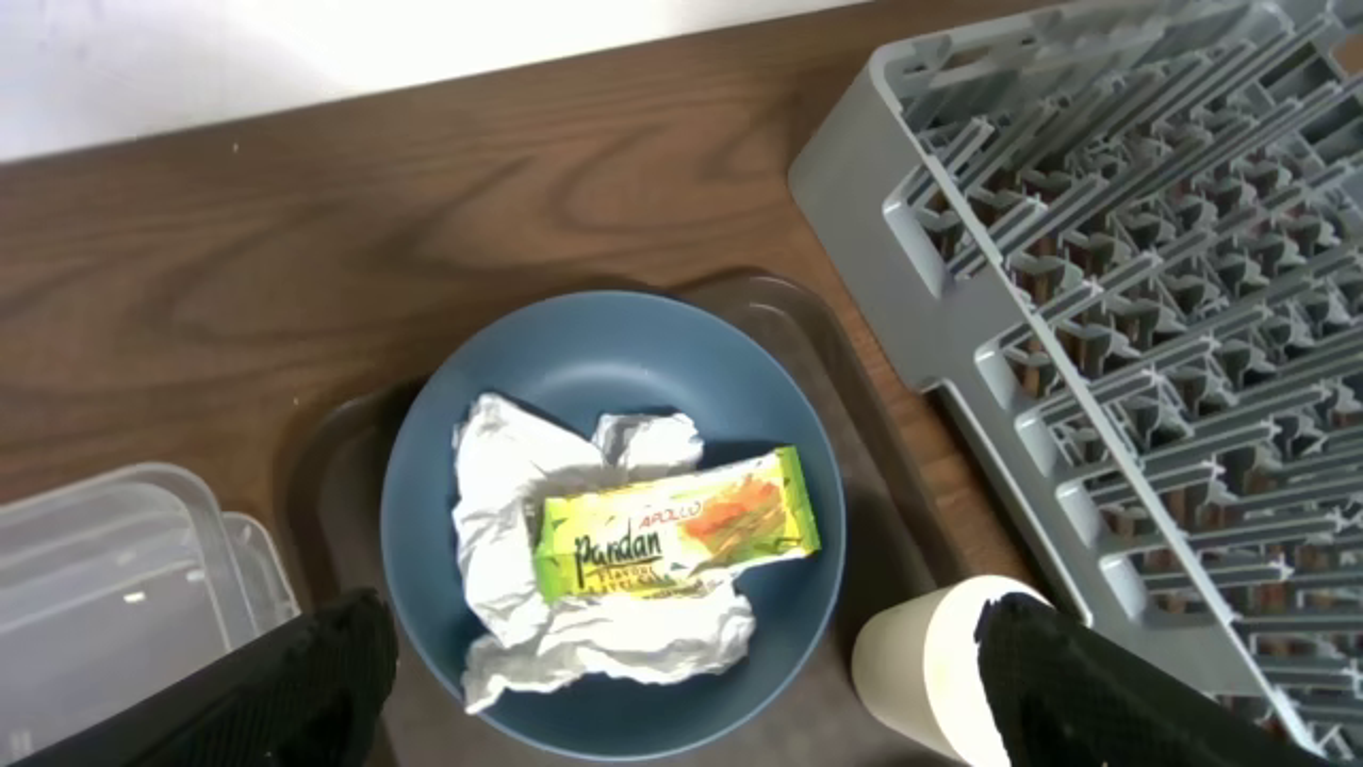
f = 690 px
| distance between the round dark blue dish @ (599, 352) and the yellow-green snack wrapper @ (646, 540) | 9.5 cm |
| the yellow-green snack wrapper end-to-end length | 12.9 cm |
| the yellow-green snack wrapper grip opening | 5.2 cm |
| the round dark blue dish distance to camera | 34.6 cm |
